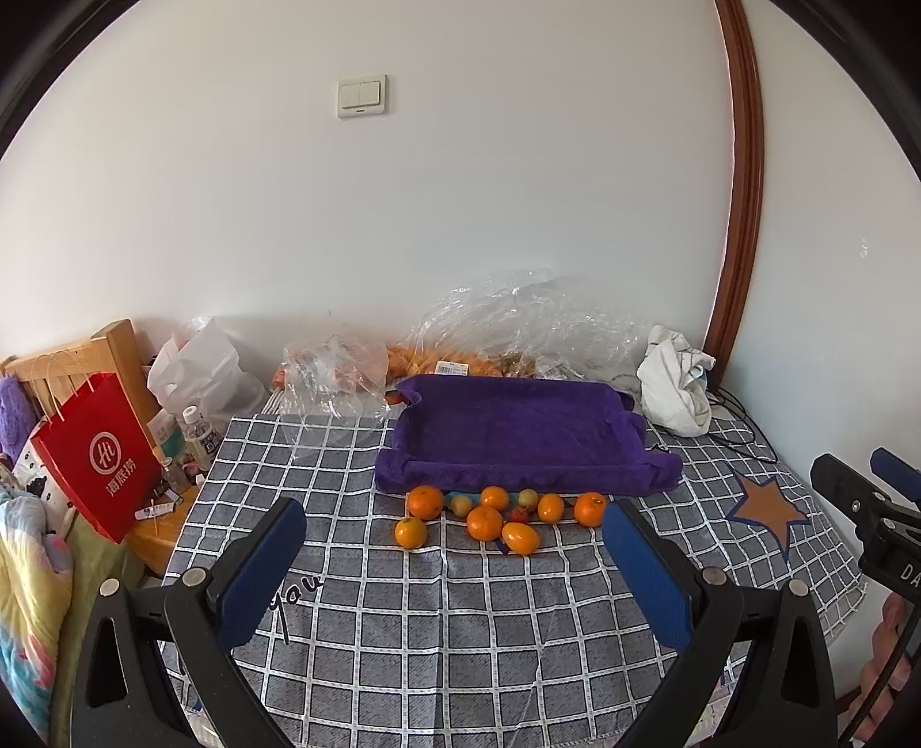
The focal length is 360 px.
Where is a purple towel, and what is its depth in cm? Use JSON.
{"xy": [471, 435], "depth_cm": 50.4}
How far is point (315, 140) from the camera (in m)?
0.47
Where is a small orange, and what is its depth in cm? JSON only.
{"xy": [590, 504], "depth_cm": 36.7}
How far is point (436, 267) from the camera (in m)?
0.62
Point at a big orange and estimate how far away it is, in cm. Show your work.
Location: (423, 502)
Opposite edges: (406, 503), (443, 503)
Apparent span = 443 − 406 = 37 px
True span ≈ 4.1 cm
Depth = focal length × true span ÷ apparent span = 360 × 4.1 ÷ 37 = 39.9 cm
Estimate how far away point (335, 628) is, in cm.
26.4
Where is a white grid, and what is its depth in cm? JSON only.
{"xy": [228, 492], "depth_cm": 38.6}
